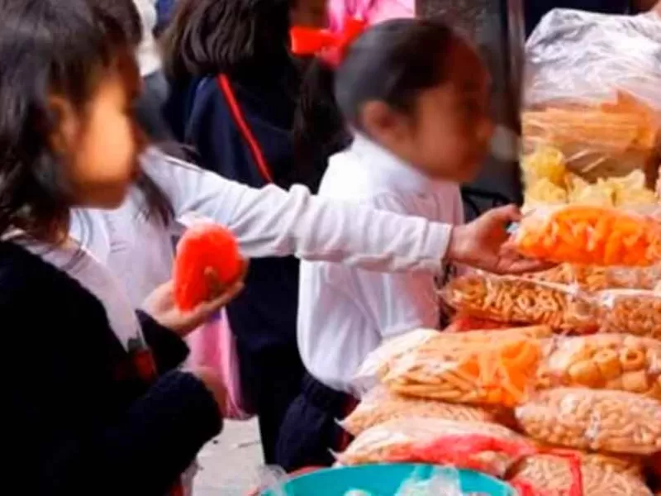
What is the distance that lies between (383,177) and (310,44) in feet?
0.87

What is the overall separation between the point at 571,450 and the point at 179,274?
0.51 meters

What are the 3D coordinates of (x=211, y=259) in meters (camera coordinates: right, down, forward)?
(-0.14, 0.01, 1.81)

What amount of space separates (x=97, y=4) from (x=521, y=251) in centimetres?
72

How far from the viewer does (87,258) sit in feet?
5.29

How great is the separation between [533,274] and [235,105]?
0.71m

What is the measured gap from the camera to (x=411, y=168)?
2.16m

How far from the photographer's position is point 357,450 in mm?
1630

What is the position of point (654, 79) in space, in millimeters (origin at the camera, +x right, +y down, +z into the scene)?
(605, -314, 2874)

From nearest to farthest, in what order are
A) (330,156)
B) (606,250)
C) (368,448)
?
1. (368,448)
2. (606,250)
3. (330,156)

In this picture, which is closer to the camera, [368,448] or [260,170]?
[368,448]

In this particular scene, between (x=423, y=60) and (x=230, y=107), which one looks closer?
(x=423, y=60)

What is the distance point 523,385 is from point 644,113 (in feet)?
4.03

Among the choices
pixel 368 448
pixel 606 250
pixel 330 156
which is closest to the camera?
pixel 368 448

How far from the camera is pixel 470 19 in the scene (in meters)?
2.92

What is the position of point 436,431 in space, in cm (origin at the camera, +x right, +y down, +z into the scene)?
(11, 19, 161)

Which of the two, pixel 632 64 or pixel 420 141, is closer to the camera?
pixel 420 141

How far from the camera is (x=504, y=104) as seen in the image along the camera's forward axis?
9.03ft

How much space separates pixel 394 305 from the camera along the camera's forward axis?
2240 mm

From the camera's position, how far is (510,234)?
2.14 meters

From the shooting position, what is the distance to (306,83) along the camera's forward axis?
2.46 meters

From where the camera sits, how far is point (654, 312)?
6.31 feet

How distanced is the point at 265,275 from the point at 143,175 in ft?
3.49
